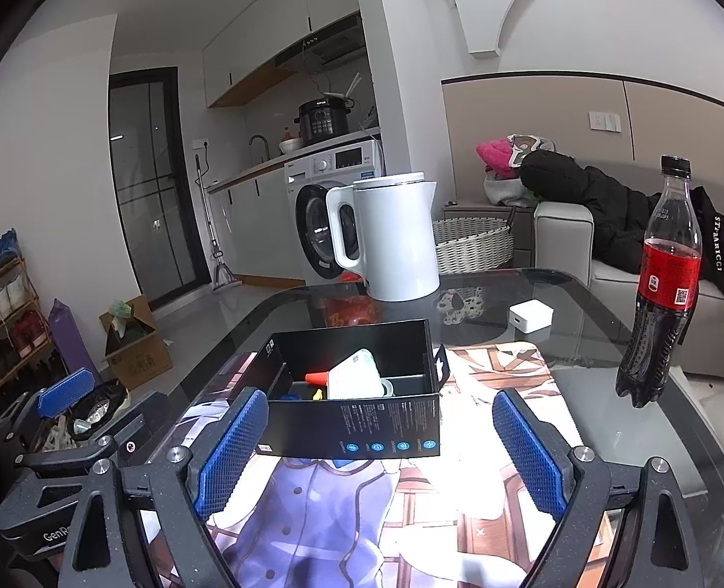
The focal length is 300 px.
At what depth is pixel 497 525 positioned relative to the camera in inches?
5.96

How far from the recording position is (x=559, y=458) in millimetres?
61

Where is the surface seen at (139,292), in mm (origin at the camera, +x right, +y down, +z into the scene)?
(-1343, -32, 1464)

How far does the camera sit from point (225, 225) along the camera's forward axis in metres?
2.377

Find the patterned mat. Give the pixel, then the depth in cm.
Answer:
[347, 526], 17.7 cm

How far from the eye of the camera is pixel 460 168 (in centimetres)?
158.2

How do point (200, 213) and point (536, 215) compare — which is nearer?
point (536, 215)

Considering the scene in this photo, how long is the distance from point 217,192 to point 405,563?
2709mm

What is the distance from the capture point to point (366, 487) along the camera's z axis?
21.0 cm

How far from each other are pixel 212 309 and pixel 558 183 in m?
2.251

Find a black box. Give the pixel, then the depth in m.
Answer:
[354, 412], 0.218 m

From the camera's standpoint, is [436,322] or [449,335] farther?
[436,322]

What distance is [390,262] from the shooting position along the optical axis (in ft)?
1.764

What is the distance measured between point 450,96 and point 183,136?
2.178m

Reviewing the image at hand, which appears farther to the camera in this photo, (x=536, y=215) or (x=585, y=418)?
(x=536, y=215)

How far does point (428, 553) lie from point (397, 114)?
137.1 cm

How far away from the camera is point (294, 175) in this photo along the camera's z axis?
1.540 meters

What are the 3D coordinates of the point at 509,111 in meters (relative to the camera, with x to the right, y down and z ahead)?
(0.770, -0.999, 1.274)

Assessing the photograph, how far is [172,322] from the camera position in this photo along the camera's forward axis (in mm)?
1986
